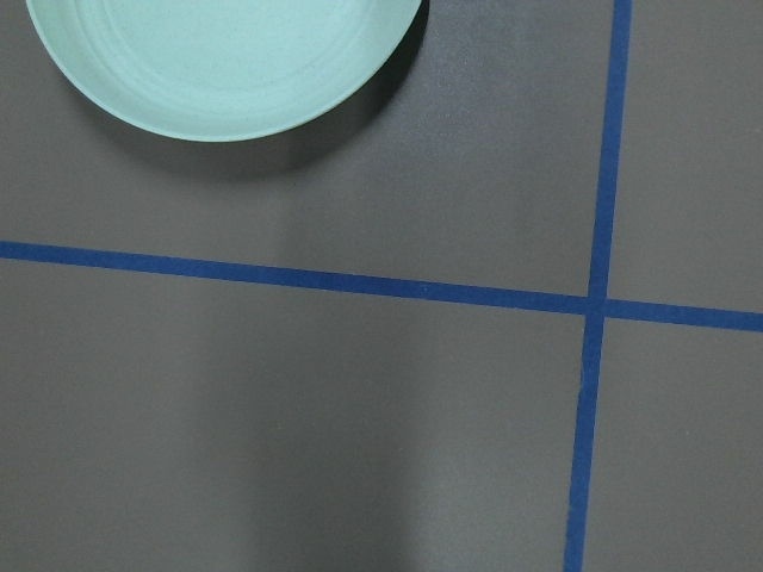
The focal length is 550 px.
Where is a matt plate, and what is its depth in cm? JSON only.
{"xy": [199, 70], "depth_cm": 31.0}
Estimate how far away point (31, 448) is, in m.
0.321
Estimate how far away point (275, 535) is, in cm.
31.1
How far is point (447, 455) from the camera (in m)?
0.306
